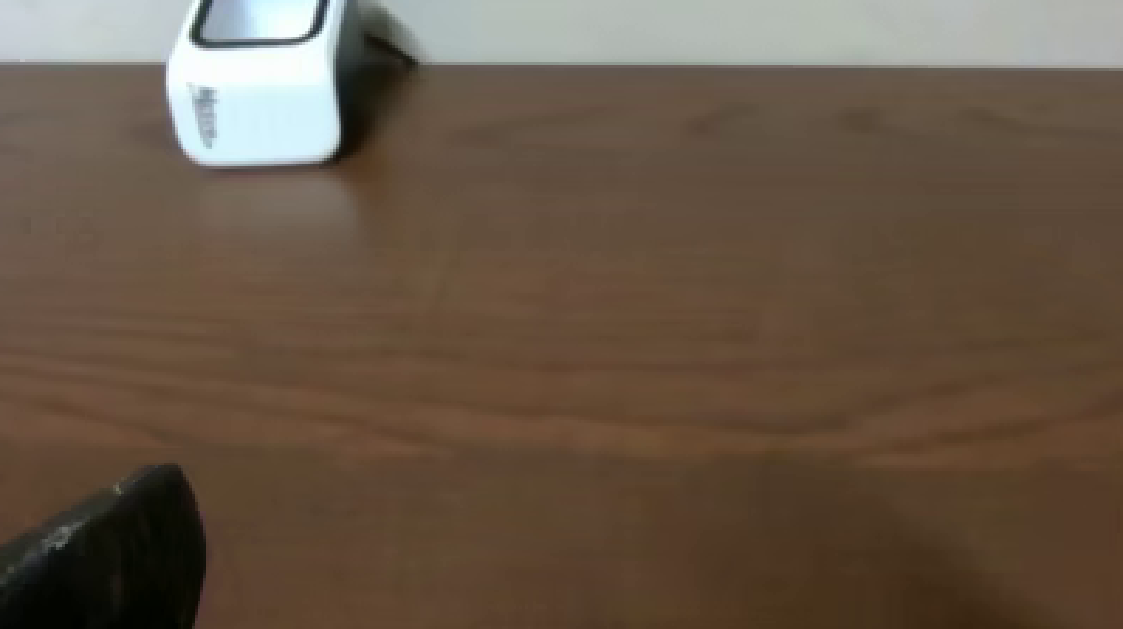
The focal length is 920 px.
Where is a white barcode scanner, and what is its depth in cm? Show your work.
Location: (272, 21)
Edge pixels: (170, 57), (337, 57)
Size in the image = 337 − 170 = 167 px
True size ≈ 8.6 cm
Depth = focal length × true size ÷ size in the image = 920 × 8.6 ÷ 167 = 47.4 cm
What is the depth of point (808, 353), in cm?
35.9
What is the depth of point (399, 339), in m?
0.37
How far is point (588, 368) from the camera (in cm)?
35.5
